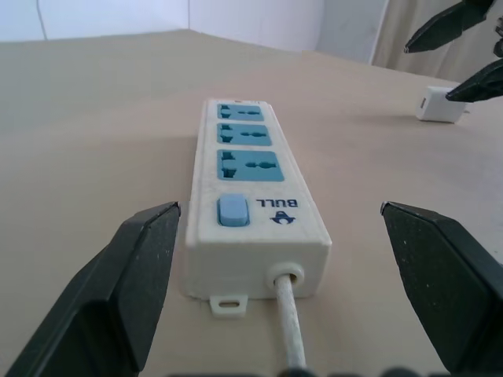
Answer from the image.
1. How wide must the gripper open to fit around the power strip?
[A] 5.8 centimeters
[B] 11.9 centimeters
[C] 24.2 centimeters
A
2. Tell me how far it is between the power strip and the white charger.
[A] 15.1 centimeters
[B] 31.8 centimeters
B
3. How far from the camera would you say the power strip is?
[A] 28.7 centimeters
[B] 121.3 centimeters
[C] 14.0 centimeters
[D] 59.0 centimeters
C
